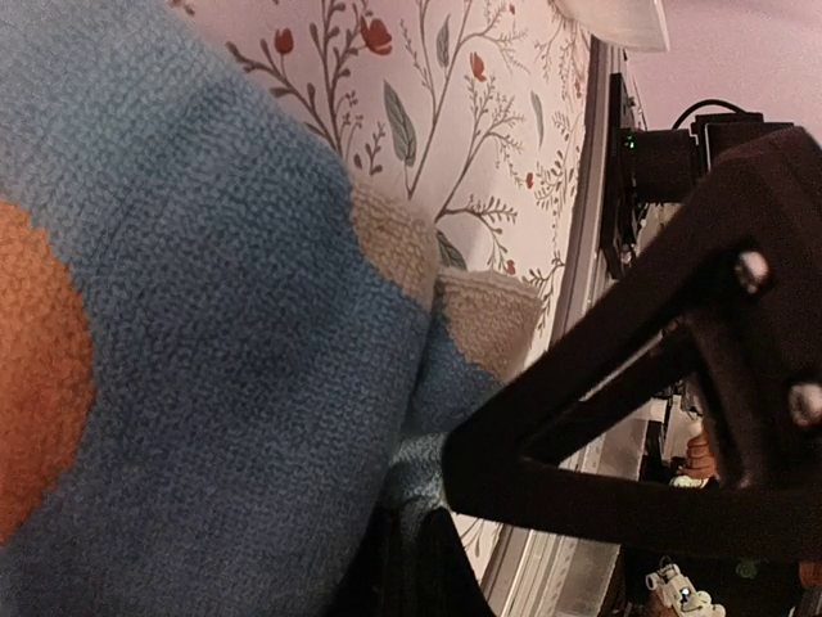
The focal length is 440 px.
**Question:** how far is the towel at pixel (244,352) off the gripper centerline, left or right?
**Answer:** left by 24 millimetres

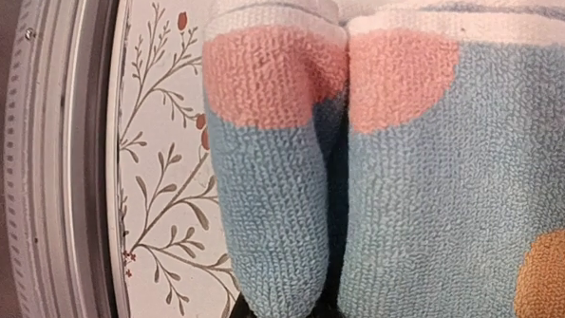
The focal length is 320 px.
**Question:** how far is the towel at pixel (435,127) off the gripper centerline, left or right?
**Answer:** right by 34 millimetres

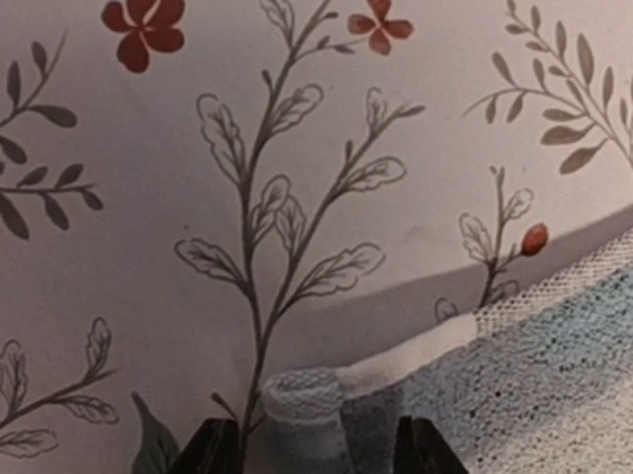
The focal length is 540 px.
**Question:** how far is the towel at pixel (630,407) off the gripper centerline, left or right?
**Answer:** right by 79 millimetres

